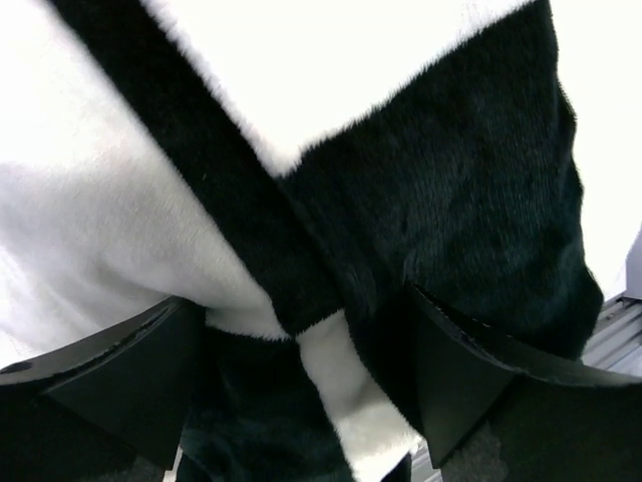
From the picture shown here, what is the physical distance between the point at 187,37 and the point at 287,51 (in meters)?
0.027

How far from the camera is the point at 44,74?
101 millimetres

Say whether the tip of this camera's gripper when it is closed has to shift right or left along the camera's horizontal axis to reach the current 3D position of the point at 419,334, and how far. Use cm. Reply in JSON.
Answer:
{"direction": "right", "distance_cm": 3.7}

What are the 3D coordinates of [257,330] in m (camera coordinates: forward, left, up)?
(0.131, 0.020, -0.028)

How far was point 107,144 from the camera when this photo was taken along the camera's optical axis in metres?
0.106

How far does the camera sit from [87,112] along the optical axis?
105mm

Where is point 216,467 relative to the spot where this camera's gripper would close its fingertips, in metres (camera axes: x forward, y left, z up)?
(0.013, 0.038, -0.075)

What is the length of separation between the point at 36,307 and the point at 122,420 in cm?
7.8

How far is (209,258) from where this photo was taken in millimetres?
117

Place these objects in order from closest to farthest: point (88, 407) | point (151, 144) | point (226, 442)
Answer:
point (88, 407) → point (151, 144) → point (226, 442)

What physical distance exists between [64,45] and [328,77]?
7.0cm

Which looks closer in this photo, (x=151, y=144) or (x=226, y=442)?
(x=151, y=144)

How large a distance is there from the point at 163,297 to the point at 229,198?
0.134 ft

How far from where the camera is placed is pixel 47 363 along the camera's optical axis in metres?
0.077

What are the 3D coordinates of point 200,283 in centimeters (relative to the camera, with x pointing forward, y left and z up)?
(12.1, 3.6, -1.2)

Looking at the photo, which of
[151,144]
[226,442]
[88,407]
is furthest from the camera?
[226,442]

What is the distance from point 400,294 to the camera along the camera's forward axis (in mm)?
137

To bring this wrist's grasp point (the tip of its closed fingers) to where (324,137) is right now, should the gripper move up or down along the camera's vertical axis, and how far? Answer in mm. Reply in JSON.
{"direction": "up", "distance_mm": 48}

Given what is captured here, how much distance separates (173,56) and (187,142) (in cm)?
2.2

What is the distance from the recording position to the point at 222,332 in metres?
0.137

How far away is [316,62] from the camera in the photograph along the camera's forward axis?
0.113 meters

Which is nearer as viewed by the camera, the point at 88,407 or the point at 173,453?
the point at 88,407

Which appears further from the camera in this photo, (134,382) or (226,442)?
(226,442)

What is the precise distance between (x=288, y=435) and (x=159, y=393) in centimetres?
6.1

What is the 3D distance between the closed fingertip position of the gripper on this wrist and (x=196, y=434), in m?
0.070

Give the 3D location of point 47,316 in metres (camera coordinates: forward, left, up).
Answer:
(0.139, 0.097, -0.025)

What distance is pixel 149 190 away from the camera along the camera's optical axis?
110mm
